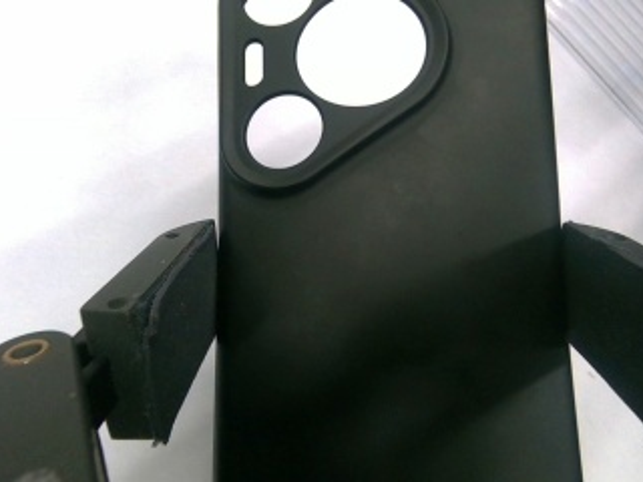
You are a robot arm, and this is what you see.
Judging by eye, the point at (575, 254) is 8.8 cm from the camera.
Looking at the point at (31, 312) and the point at (242, 252), what sits nearer the lens is the point at (242, 252).
In the comparison between the point at (236, 213) and the point at (53, 225), the closer to the camera is the point at (236, 213).
Of the point at (489, 203) and the point at (613, 191), the shallower in depth is the point at (489, 203).
